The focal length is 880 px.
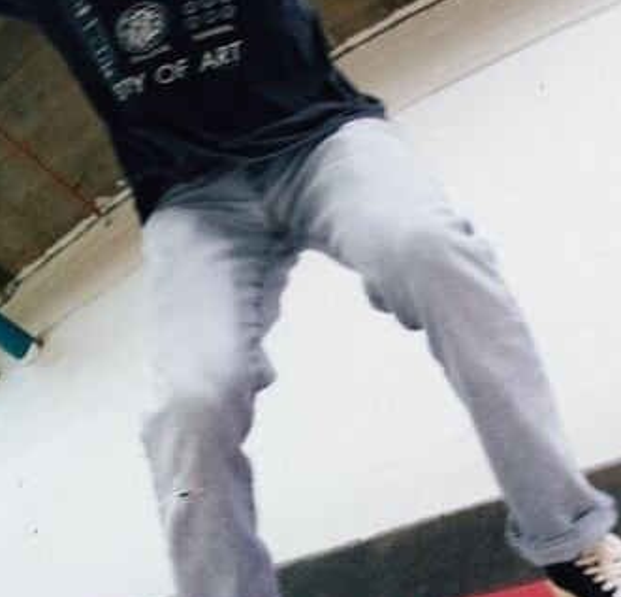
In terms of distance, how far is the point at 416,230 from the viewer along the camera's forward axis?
3.98ft

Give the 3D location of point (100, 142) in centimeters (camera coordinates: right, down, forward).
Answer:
(-105, -80, 451)

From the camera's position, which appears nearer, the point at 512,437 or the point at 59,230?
the point at 512,437

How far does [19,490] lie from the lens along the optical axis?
142 inches

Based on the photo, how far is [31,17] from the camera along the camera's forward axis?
65.3 inches

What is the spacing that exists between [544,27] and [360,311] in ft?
4.82

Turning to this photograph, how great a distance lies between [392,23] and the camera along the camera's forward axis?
425 cm

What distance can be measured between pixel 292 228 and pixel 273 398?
1.56 meters

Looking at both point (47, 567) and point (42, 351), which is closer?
point (47, 567)

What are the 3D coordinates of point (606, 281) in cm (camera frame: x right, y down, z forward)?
(82, -5, 236)

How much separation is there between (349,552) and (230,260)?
1.11 metres

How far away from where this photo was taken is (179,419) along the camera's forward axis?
1.27 metres

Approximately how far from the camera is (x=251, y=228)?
4.76 feet

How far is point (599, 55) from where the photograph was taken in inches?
121

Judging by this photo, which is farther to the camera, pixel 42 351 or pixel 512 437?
pixel 42 351

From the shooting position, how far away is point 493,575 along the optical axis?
183 cm

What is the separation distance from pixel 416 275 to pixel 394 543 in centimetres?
115

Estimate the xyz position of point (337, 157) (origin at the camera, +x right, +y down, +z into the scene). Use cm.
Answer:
(5, -23, 138)

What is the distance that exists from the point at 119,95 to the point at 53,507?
225 cm

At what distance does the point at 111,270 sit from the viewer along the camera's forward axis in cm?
435

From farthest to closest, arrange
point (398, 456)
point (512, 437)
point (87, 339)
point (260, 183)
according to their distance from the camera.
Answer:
1. point (87, 339)
2. point (398, 456)
3. point (260, 183)
4. point (512, 437)

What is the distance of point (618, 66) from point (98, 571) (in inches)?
96.1

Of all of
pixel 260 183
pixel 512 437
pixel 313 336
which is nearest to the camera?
pixel 512 437
